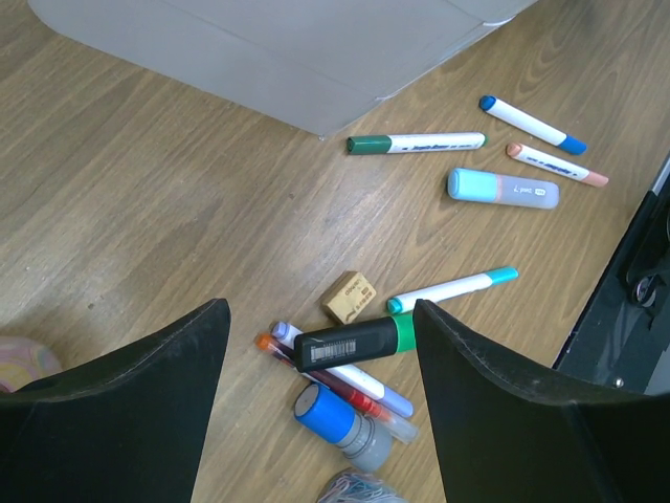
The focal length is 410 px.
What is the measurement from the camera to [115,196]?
0.759 feet

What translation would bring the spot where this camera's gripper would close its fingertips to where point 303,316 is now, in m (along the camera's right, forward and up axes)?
(-0.017, 0.128, -0.022)

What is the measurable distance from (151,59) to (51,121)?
0.063 meters

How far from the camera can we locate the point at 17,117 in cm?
21.3

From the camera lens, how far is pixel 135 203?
0.773ft

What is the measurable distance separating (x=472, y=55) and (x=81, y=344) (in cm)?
34.9

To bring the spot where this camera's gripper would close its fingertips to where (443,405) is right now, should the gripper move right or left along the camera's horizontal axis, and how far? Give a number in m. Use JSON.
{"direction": "right", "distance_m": 0.035}

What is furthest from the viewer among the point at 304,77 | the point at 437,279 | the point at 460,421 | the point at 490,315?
the point at 490,315

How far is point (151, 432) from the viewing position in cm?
8.9

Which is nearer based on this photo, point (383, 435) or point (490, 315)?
point (383, 435)

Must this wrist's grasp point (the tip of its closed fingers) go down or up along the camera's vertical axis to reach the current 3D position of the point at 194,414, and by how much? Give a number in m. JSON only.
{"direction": "down", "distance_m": 0.026}

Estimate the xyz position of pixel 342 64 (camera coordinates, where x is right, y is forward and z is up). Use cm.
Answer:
(0.2, 18.4, 8.7)

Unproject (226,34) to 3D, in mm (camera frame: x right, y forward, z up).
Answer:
(-49, 180, 99)

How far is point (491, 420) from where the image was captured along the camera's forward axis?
77 mm

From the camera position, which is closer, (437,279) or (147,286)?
(147,286)

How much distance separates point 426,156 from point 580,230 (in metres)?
0.186

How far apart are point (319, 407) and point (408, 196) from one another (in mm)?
163

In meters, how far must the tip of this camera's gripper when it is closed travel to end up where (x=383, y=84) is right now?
0.114

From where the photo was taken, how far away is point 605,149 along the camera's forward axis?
1.324ft

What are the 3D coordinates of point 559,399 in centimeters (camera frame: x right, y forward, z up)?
(3.3, 6.1, -2.2)

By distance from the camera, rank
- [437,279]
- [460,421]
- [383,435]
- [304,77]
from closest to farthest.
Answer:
[460,421], [304,77], [383,435], [437,279]

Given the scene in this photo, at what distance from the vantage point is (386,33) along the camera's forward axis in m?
0.152

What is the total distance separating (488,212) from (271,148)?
188 mm

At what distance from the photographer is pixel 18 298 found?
21.3 cm

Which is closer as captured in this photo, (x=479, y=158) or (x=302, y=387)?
(x=302, y=387)

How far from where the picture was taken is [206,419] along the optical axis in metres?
0.125

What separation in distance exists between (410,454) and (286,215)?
0.205 meters
